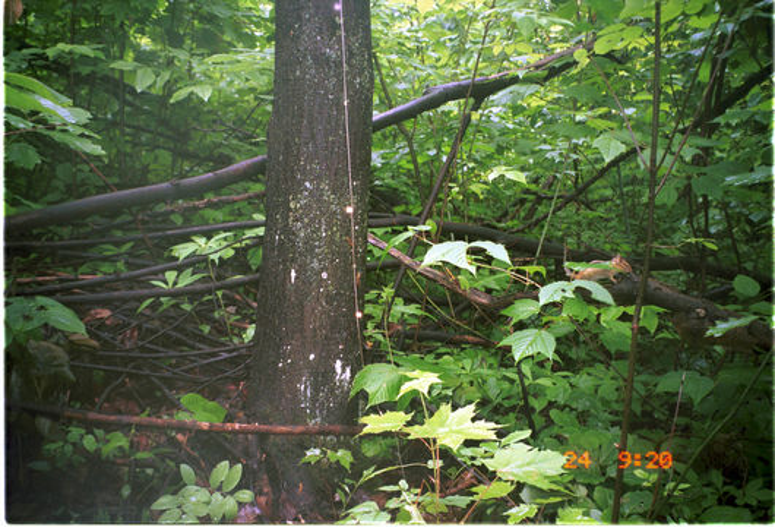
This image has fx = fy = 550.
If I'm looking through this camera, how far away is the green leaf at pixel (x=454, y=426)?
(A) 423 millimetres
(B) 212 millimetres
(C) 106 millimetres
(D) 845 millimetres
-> (D) 845 millimetres
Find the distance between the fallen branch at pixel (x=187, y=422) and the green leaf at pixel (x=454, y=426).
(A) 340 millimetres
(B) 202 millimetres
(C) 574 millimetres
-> (C) 574 millimetres
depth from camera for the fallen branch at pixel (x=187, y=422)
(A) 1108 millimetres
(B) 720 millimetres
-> (A) 1108 millimetres
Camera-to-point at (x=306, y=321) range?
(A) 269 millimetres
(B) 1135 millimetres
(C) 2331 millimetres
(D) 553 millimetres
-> (B) 1135 millimetres
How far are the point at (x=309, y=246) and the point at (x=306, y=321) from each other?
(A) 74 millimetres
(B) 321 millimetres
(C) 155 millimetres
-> (C) 155 millimetres
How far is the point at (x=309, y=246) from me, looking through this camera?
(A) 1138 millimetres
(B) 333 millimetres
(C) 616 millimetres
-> (A) 1138 millimetres
